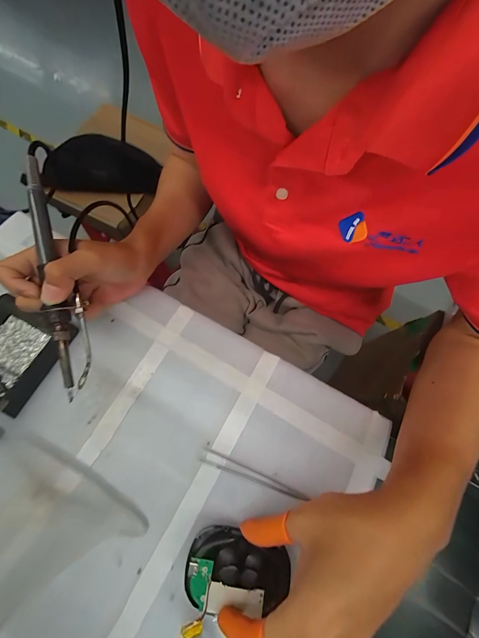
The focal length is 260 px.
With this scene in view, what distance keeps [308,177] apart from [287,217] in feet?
0.181

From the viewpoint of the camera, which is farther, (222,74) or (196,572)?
(196,572)

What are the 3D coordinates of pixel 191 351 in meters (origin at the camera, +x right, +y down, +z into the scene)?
(-0.053, 0.037, 0.292)

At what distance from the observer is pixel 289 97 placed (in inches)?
7.02

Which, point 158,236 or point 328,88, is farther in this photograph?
point 158,236

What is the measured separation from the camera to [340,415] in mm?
274

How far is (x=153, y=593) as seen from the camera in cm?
22.1

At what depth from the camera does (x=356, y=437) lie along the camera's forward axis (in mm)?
264

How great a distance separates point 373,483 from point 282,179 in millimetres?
302

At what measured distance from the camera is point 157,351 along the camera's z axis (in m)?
0.286

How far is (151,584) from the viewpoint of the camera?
0.222 meters

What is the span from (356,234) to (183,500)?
0.971 ft

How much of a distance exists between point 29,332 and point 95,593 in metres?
0.246

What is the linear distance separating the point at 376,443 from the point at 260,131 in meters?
0.299

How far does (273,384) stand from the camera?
0.283m

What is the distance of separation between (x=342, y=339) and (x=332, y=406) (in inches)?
7.28

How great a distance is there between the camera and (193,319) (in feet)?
0.994

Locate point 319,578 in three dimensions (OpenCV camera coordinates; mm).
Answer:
(49, 161, 161)

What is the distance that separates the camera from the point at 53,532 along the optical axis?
0.222m

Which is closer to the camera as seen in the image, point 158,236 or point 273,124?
point 273,124

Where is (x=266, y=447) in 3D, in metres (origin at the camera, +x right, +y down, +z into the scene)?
(0.027, 0.129, 0.260)

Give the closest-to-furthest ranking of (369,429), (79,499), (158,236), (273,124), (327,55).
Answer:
(327,55) < (273,124) < (79,499) < (369,429) < (158,236)

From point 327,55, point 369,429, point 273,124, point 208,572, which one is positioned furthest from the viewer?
point 369,429
